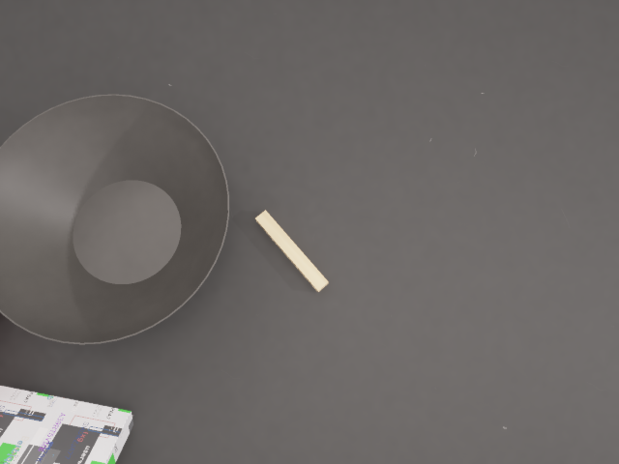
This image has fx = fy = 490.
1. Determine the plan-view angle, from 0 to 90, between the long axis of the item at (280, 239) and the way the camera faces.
40°.
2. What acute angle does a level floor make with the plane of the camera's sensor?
15°.
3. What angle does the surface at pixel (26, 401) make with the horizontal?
39°.
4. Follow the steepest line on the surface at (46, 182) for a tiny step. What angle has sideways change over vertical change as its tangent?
43°.
